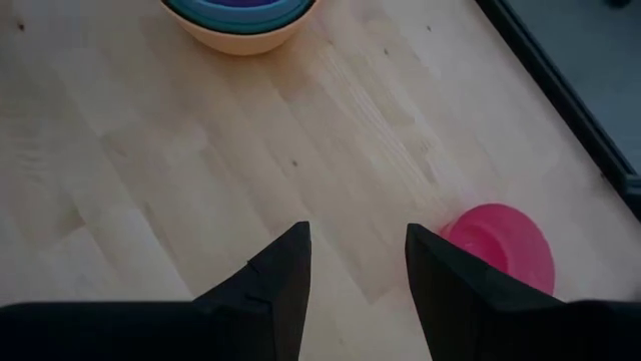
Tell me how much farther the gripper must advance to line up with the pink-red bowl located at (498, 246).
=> 19.5 cm.
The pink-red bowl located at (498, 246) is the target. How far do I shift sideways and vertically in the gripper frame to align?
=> Right 17.2 cm, then down 12.5 cm.
